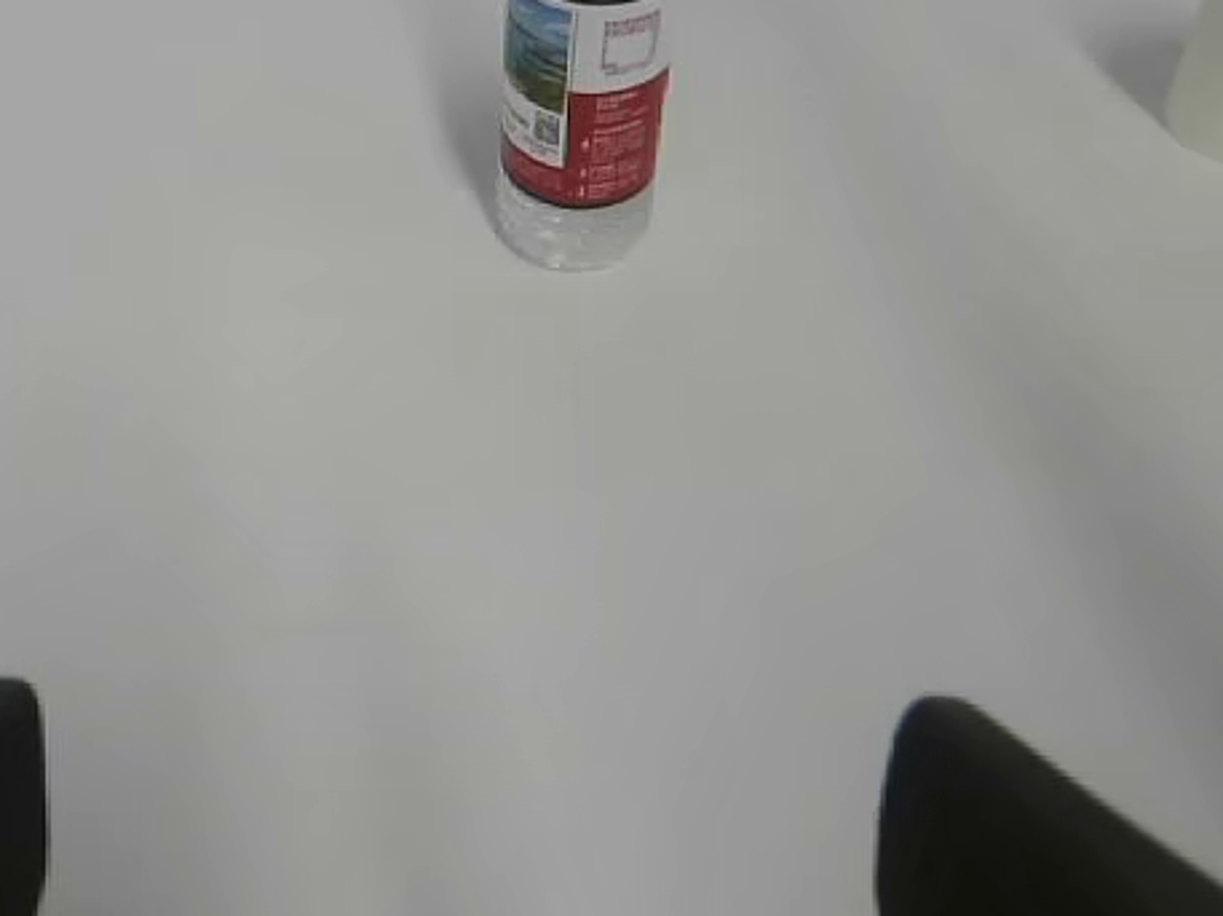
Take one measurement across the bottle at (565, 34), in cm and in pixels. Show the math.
Physical size ≈ 5.4 cm
Edges: (507, 31), (664, 40)
Size in the image = √((664 - 507)² + (40 - 31)²) = 157 px
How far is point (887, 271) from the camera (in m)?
0.52
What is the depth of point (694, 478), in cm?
44.9
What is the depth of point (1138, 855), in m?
0.08
